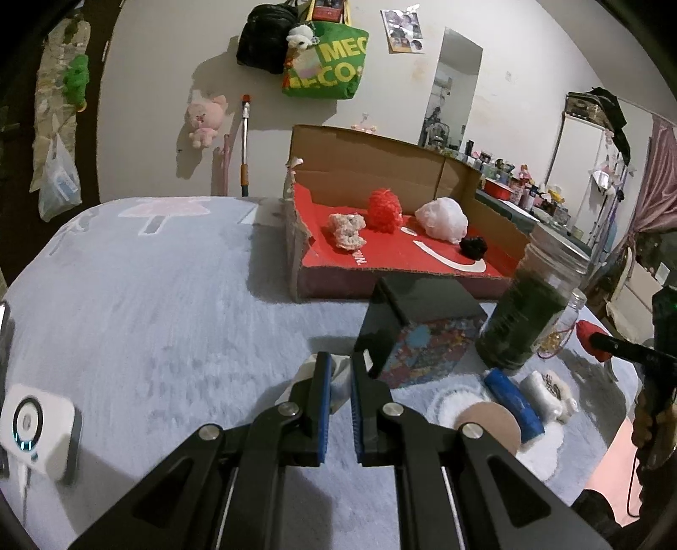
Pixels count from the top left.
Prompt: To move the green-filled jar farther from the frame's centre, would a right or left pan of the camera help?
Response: Left.

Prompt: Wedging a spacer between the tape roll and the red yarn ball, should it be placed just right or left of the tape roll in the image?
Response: Left.

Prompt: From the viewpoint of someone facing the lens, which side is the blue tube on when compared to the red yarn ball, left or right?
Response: Left.

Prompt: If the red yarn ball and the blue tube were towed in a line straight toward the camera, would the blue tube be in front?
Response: Yes.

